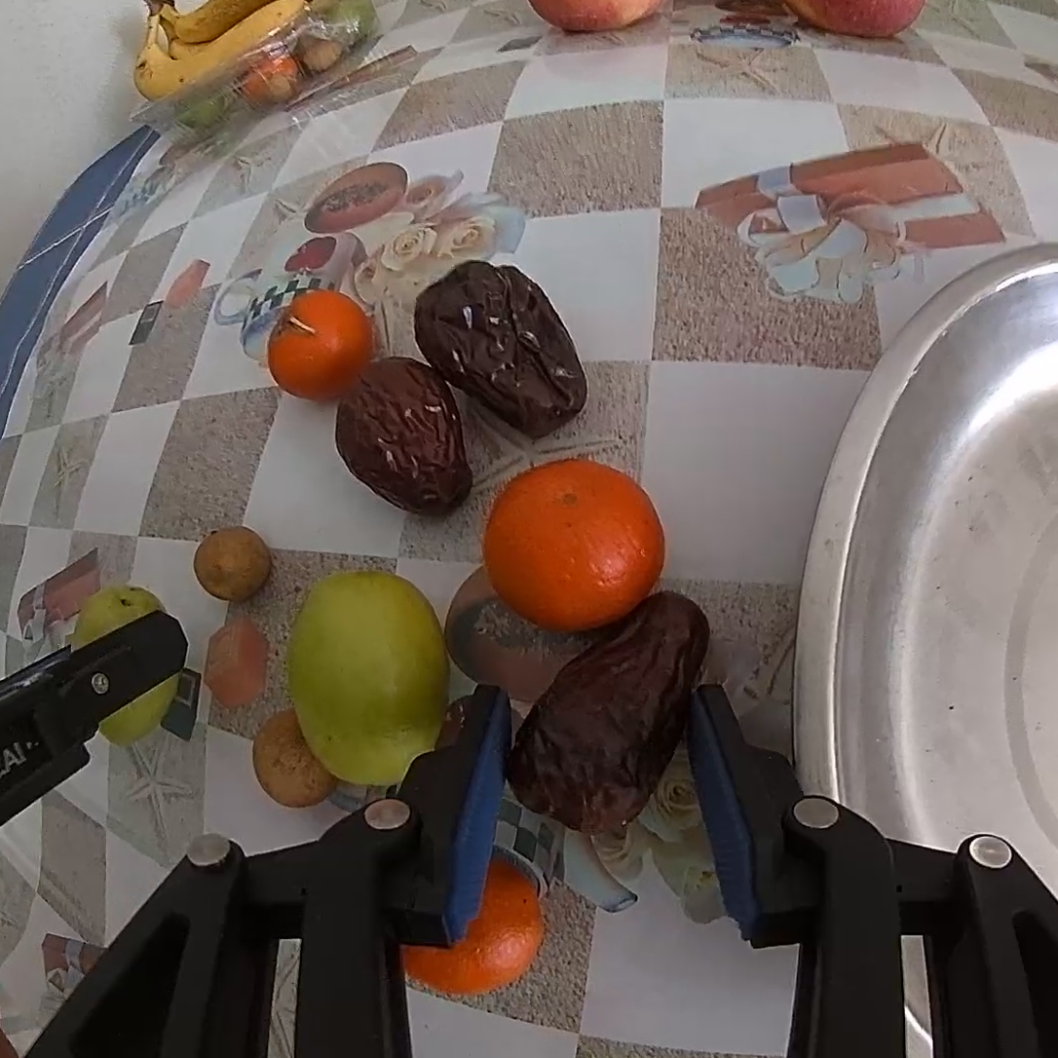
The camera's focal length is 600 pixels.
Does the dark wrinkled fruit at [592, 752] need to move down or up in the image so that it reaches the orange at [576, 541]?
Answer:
up
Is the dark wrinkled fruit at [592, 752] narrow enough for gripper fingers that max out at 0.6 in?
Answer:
No.
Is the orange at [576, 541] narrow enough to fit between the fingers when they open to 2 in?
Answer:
Yes.
